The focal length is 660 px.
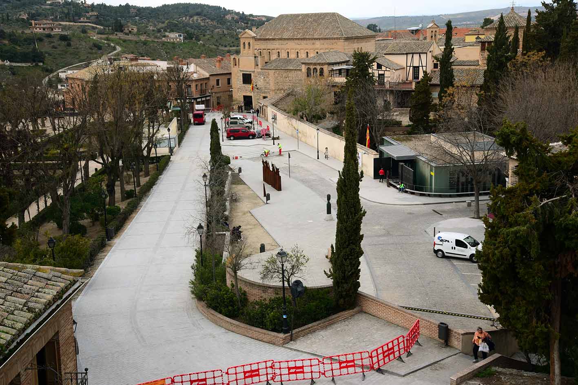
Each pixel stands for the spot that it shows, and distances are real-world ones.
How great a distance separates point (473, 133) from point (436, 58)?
19993 mm

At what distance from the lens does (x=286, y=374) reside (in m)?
17.4

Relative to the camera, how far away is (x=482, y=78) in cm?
5591

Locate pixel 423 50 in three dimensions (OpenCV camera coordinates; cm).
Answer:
(1302, -1373, 6338)

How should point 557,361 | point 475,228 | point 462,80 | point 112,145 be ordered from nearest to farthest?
point 557,361
point 475,228
point 112,145
point 462,80

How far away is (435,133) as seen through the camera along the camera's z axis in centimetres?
4891

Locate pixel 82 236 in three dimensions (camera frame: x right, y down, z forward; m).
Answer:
(-9.90, 2.11, 31.34)

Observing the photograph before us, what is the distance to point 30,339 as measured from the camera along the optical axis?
1288 centimetres

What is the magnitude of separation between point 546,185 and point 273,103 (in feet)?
182

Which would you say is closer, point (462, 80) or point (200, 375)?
point (200, 375)

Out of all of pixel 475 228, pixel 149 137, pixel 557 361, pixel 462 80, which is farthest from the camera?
pixel 462 80

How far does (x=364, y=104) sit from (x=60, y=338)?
39.5m

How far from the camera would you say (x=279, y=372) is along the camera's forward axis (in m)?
17.6

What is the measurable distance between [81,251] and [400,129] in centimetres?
3609

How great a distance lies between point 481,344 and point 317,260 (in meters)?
10.2

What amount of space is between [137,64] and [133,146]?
34190 millimetres

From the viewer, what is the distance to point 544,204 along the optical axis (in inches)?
609

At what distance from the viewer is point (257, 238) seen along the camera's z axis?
3100 centimetres

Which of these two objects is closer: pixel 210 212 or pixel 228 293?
pixel 228 293

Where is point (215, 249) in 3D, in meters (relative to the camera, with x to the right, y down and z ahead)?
(-3.05, 2.37, 27.39)

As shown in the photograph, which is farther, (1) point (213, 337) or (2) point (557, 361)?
(1) point (213, 337)

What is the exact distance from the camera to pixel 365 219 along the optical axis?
33.6 m

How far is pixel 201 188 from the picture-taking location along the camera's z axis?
1628 inches
